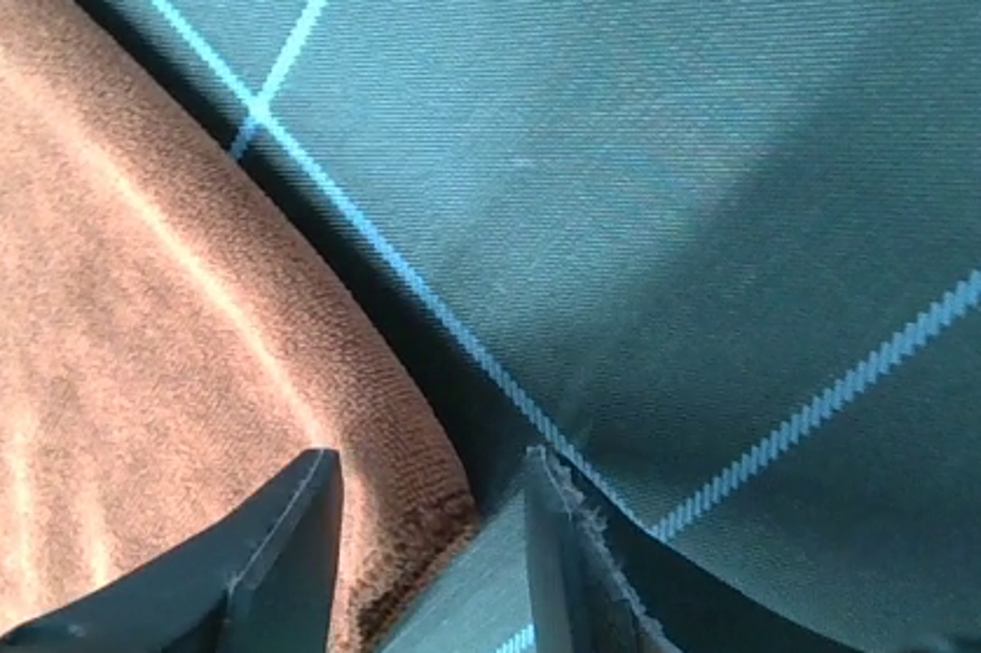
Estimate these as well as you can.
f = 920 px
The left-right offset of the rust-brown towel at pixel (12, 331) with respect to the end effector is 10 cm to the left.
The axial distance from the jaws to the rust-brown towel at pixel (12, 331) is 6 cm.
